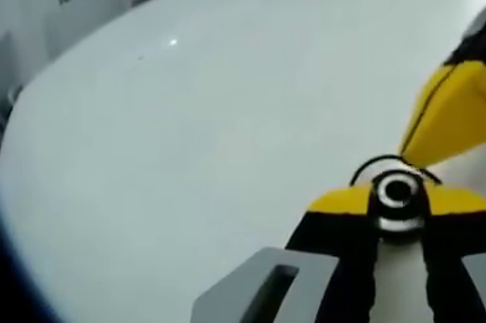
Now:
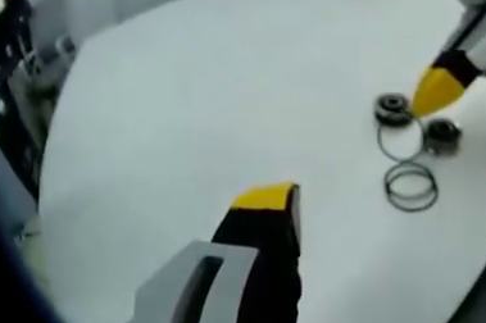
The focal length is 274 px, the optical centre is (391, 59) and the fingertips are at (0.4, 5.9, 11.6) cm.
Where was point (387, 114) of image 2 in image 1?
[391, 227]
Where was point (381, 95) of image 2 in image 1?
[373, 176]
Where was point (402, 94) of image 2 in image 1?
[406, 165]
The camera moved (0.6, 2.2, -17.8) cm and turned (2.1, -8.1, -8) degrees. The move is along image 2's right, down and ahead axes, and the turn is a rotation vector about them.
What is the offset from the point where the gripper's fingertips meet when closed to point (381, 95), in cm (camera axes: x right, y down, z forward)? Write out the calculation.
In image 1: (373, 176)
Lens distortion: small
Corrected for the turn = (373, 176) rotated by (-2.1, 8.1, 8) degrees = (395, 187)
Shift in y = 187 - 95 = 92 px
Pixels from centre = 187 - 59 = 128 px
Depth = (focal length · move down - pixels from centre · move ahead) / shift = (274 · 2.2 - 128 · (-17.8)) / 92 = (602.8 - (-2278.4)) / 92 = 2881.2 / 92 = 31.3 cm
Right of the camera = (x - centre x) · depth / focal length = (381 - 391) · 31.3 / 274 = -1.1 cm
Down from the camera = (y - centre y) · depth / focal length = (95 - 59) · 31.3 / 274 = 4.1 cm
From the fingertips = (right, down, depth) - fingertips = (-1.1, 4.1, 31.3) - (0.4, 5.9, 11.6) = (-1.5, -1.8, 19.7) cm
If I closed now, would that point be between the fingertips? no
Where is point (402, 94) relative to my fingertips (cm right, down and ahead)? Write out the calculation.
In image 1: (406, 165)
Lens distortion: small
Corrected for the turn = (406, 165) rotated by (-2.1, 8.1, 8) degrees = (430, 182)
Shift in y = 182 - 94 = 88 px
Pixels from centre = 182 - 59 = 123 px
Depth = (focal length · move down - pixels from centre · move ahead) / shift = (274 · 2.2 - 123 · (-17.8)) / 88 = (602.8 - (-2189.4)) / 88 = 2792.2 / 88 = 31.7 cm
Right of the camera = (x - centre x) · depth / focal length = (402 - 391) · 31.7 / 274 = 1.3 cm
Down from the camera = (y - centre y) · depth / focal length = (94 - 59) · 31.7 / 274 = 4.0 cm
From the fingertips = (right, down, depth) - fingertips = (1.3, 4.0, 31.7) - (0.4, 5.9, 11.6) = (0.9, -1.9, 20.1) cm
If I closed now, would that point be between the fingertips? no
